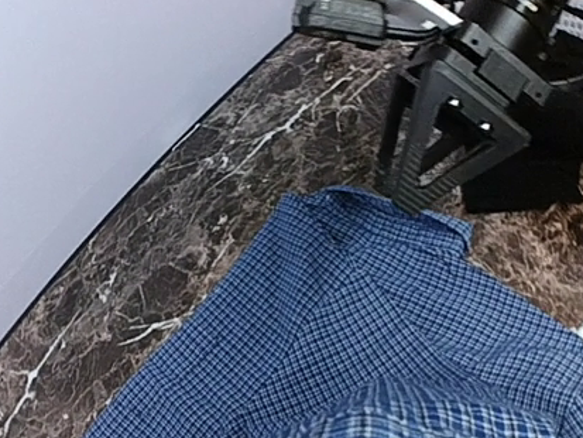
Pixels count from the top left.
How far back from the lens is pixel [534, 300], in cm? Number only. 41
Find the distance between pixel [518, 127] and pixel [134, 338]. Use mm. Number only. 444
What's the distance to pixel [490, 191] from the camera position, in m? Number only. 0.50
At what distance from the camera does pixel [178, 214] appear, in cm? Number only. 62
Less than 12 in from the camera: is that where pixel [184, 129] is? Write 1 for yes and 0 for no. 0
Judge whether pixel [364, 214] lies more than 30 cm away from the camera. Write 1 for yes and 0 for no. 1
